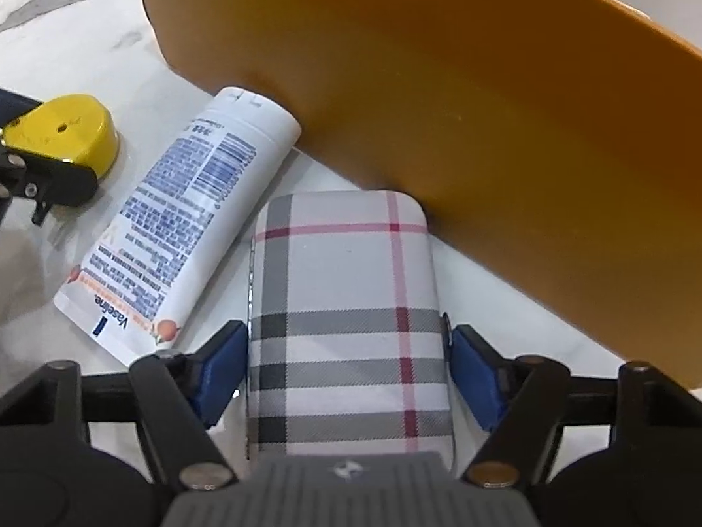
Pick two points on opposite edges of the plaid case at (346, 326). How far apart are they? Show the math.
Real size ≈ 5.4 cm
Edge pixels: (248, 323), (442, 329)
Apparent size = √((442 - 248)² + (329 - 323)²) = 194 px
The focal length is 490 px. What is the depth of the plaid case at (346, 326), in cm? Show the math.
Distance = focal length · real size / apparent size = 490 · 5.4 / 194 = 13.6 cm
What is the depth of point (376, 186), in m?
0.184
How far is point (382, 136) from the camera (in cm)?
15.9
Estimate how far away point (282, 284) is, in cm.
13.7
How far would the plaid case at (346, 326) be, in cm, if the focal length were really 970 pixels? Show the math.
Distance = focal length · real size / apparent size = 970 · 5.4 / 194 = 27.0 cm
